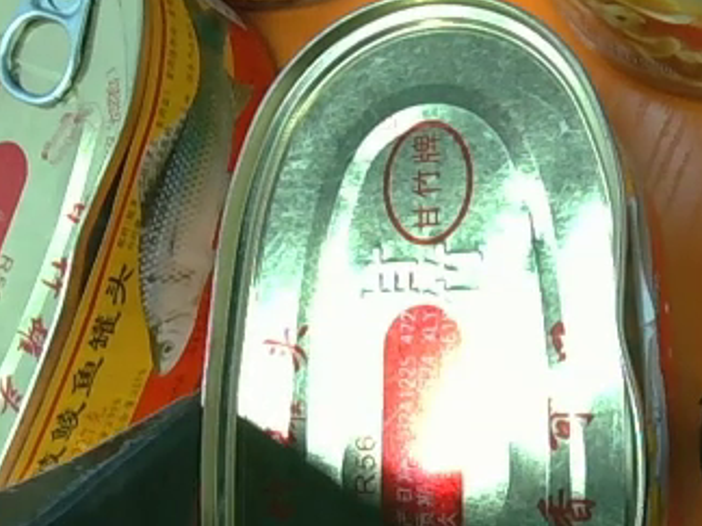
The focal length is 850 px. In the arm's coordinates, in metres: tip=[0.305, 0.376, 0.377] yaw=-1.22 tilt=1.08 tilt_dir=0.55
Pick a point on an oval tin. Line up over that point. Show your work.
Oval tin: pixel (423, 457)
Where the gripper would land: (459, 425)
Offset right in the picture ≈ 0.005 m, after correcting for the viewing angle (in raw pixels, the point is left of the landing spot)
Offset up in the picture ≈ -0.006 m
Picture right, in the arm's axes = (cos(yaw), sin(yaw)) = (cos(-1.22), sin(-1.22)) = (0.344, -0.939)
Picture up, in the arm's axes = (-sin(yaw), cos(yaw)) = (0.939, 0.344)
Move = offset right · picture right + offset up · picture up = 0.005 · (0.344, -0.939) + (-0.006) · (0.939, 0.344) = (-0.004, -0.007) m
Goal = tip + move = (0.305, 0.376) + (-0.004, -0.007) = (0.301, 0.369) m
Length of the move = √((-0.004)² + (-0.007)²) = 0.008 m
Lined up before the move (within 0.02 m)? 0.008 < 0.02, so yes
